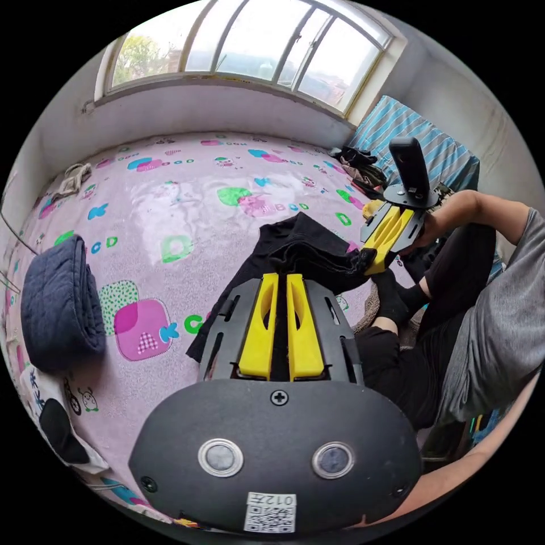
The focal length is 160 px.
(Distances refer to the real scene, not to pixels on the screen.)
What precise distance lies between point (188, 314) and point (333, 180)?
111.1 centimetres

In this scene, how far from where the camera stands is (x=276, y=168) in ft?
2.479

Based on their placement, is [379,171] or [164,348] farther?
[379,171]

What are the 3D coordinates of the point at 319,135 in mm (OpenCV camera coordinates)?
(476, -1480, 1257)

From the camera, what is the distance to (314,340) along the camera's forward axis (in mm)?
73

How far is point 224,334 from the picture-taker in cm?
7.5

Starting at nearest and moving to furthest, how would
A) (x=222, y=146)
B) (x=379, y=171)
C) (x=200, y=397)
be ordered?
(x=200, y=397)
(x=222, y=146)
(x=379, y=171)

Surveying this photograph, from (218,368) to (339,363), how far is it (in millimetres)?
54

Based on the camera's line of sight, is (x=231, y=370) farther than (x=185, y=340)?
No

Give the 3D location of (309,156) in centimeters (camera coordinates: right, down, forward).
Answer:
(28.5, -98.0, 107.4)

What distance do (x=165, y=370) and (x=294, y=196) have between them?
73.7cm

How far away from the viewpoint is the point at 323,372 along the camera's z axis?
0.062 meters

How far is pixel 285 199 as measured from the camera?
61.3cm

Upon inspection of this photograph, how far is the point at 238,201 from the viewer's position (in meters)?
0.520

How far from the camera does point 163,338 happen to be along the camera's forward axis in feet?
0.859

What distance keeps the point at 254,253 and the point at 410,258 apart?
0.830m

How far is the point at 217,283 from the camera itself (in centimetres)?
35.2

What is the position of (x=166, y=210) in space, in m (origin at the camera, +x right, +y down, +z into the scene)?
(-0.340, -0.206, 0.411)

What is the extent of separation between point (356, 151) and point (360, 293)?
1.300m

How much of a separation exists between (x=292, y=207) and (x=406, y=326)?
2.104 feet

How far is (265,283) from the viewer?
111mm

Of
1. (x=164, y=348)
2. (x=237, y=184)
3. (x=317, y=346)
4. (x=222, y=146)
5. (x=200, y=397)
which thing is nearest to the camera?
(x=200, y=397)

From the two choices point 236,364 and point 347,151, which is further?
point 347,151
